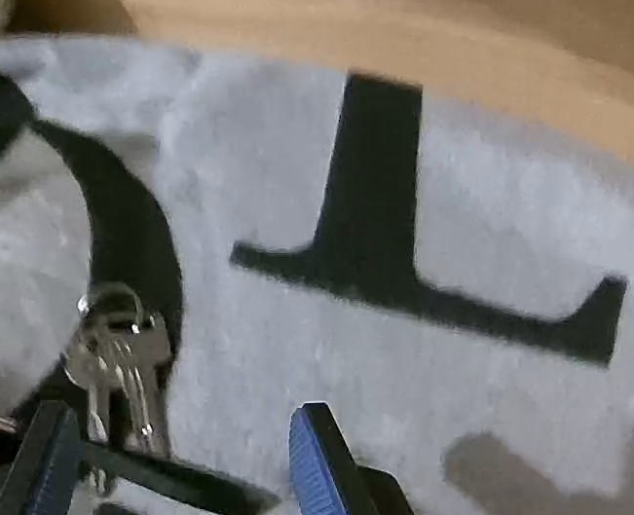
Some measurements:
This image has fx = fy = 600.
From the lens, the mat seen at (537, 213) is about 0.277 m away.
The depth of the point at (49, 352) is 0.190 m.
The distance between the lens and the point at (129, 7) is 0.347 m.
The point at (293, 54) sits 0.362 m from the camera.
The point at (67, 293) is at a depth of 0.208 m.
